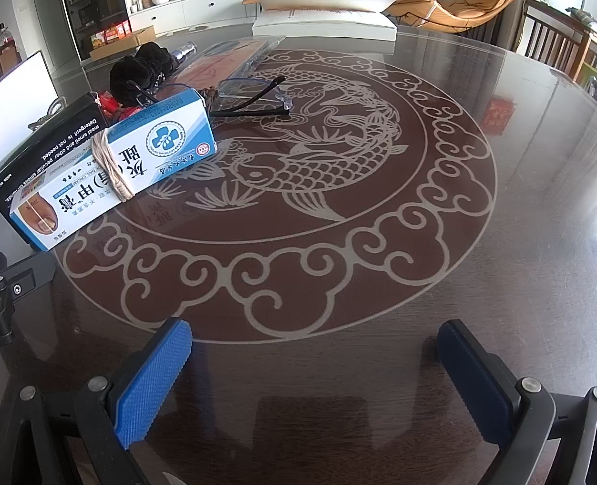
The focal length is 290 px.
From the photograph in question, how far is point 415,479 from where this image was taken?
3.96 inches

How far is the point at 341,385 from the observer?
133 mm

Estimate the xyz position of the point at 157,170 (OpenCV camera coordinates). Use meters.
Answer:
(-0.110, -0.055, 0.208)

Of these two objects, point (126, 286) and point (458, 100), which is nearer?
point (126, 286)

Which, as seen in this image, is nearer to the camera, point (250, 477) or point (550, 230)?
point (250, 477)

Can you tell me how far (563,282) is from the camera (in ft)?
0.498

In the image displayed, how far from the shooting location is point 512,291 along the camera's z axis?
153mm

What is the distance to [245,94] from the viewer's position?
29.6 cm

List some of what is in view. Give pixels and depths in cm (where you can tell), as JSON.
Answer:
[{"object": "scrunchie", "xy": [140, 68], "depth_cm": 24.3}, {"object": "blue box", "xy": [138, 153], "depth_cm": 18.9}, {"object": "black box", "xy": [45, 147]}, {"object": "plastic sleeve", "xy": [225, 61], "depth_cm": 32.3}, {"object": "white flat box", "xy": [326, 20], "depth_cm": 40.3}]

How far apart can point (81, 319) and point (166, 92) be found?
25.8cm

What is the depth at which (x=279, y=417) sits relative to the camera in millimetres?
125

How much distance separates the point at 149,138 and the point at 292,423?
0.202 m

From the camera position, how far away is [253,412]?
126mm

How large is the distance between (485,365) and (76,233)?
277 millimetres

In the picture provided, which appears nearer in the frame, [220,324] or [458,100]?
[220,324]

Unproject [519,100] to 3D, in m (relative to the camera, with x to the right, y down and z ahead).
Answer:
(0.327, -0.212, 0.312)

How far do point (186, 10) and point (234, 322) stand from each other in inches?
155.29

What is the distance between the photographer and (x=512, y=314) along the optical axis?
0.144m
